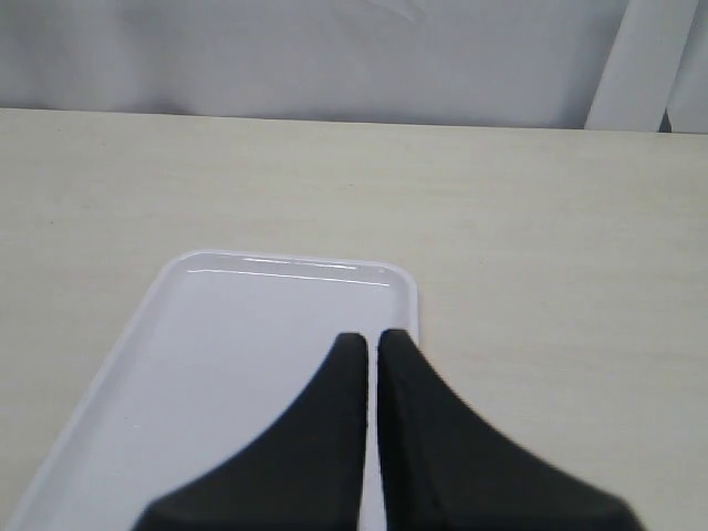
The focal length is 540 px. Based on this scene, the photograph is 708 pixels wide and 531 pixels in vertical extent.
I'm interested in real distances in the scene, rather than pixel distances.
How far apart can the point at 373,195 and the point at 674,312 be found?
10.99 inches

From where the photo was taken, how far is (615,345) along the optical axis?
38.6 cm

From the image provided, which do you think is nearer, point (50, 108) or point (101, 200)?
point (101, 200)

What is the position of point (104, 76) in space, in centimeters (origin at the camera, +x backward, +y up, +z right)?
(-70.9, 21.6, -32.0)

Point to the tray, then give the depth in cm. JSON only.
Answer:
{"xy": [222, 333], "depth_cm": 38.6}

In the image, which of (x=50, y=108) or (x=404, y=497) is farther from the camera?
(x=50, y=108)

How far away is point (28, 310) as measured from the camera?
40.4cm

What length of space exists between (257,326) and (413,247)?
159 mm

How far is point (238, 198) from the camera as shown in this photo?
54.2 cm

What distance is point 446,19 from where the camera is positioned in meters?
0.661

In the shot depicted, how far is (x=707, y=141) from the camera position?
2.281 ft

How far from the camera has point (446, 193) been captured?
1.833 feet

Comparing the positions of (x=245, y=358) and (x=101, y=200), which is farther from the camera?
(x=101, y=200)

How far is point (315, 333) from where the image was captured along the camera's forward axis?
38.8cm

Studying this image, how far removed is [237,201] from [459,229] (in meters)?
0.217

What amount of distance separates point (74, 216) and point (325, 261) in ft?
0.827

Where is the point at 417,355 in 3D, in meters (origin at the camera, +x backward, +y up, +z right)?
(-0.100, -0.020, 0.012)

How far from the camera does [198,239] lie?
0.483 meters
